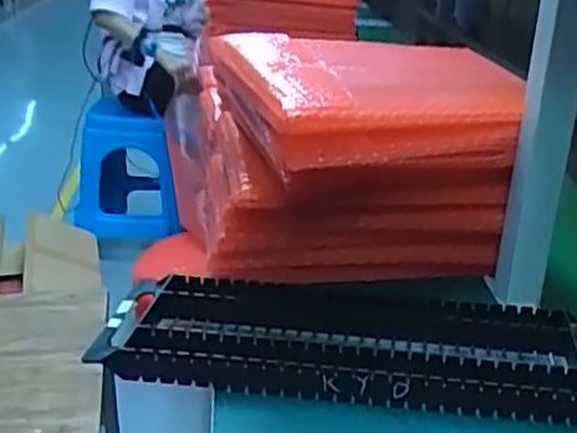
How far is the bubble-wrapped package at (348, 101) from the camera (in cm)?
80.2
